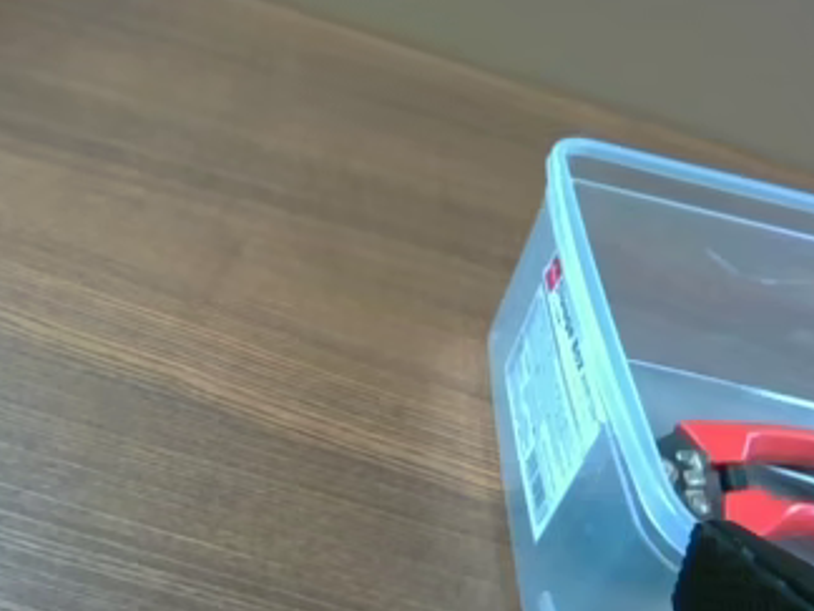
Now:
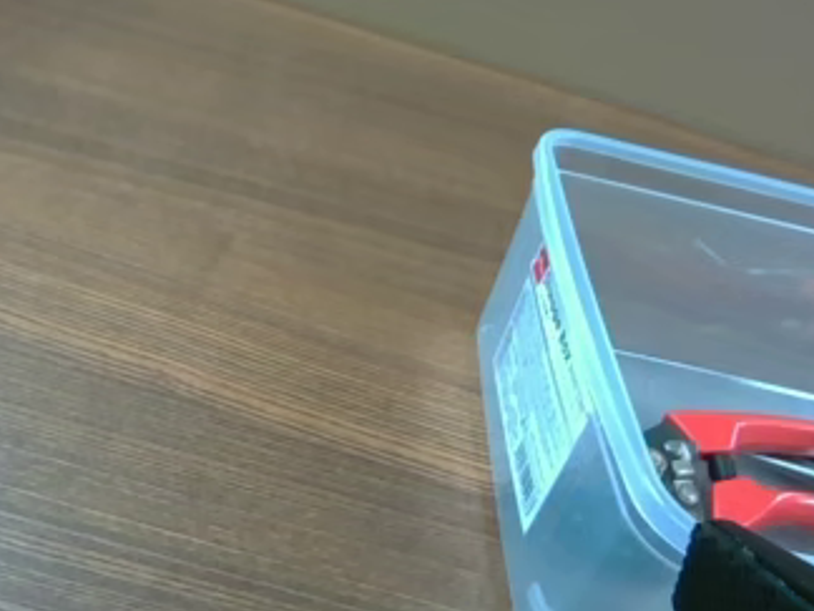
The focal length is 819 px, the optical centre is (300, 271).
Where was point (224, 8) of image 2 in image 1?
[236, 14]
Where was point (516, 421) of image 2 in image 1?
[527, 429]
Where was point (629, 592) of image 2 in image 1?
[639, 600]
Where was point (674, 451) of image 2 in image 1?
[686, 461]
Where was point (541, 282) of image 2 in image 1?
[553, 291]
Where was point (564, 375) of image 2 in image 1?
[576, 384]
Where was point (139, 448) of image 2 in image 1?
[150, 452]
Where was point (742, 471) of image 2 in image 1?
[754, 482]
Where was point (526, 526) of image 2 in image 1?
[537, 535]
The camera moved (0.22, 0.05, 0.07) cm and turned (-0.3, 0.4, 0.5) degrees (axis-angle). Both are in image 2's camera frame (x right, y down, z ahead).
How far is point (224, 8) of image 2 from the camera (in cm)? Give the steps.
Same point in image 1: (236, 14)
Lens distortion: small
With the camera's turn undone = (236, 14) rotated by (0.3, -0.4, -0.5) degrees = (228, 10)
Parallax in x = 228 − 224 = 4 px, too small to triangulate
Estimated depth ≈ 58.5 cm
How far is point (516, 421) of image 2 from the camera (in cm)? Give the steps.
Same point in image 1: (527, 429)
Lens distortion: small
With the camera's turn undone = (527, 429) rotated by (0.3, -0.4, -0.5) degrees = (522, 422)
Parallax in x = 522 − 516 = 6 px, too small to triangulate
Estimated depth ≈ 28.7 cm
